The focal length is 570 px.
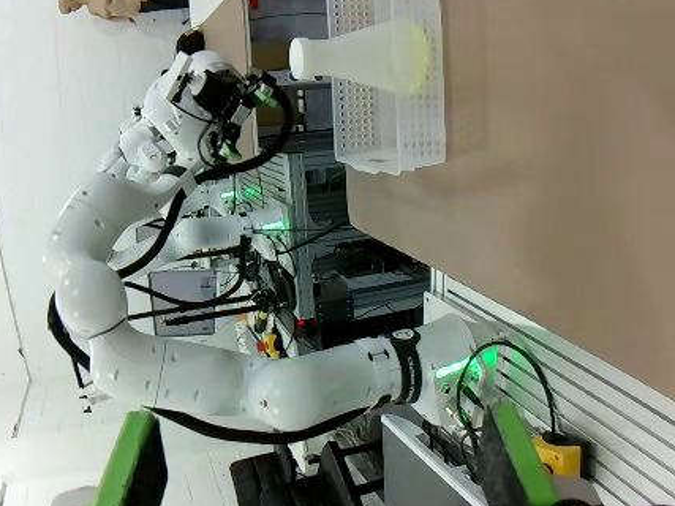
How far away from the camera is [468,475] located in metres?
0.984

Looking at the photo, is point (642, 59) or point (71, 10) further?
point (71, 10)

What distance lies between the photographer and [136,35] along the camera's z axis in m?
3.479

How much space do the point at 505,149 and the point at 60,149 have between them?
11.746 feet

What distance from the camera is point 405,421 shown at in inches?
45.40

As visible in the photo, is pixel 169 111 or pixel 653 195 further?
pixel 169 111

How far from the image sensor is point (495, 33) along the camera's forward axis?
0.590 m

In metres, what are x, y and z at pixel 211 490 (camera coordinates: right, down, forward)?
(-0.743, 1.423, 3.172)

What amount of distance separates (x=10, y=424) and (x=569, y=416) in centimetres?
393.6

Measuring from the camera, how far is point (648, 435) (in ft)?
2.016

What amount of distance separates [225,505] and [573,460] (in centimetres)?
282.7

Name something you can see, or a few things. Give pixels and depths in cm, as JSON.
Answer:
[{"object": "basket", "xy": [377, 117], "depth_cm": 87.7}]

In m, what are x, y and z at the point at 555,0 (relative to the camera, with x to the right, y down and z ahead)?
(0.214, -0.243, 0.493)

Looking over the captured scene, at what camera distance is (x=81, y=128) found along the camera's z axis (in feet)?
11.553

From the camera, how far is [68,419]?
3.638 m

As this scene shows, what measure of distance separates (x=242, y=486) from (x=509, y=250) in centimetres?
276.5

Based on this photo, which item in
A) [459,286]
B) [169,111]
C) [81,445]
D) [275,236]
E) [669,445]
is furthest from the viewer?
[81,445]

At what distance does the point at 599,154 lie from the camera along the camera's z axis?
1.590ft
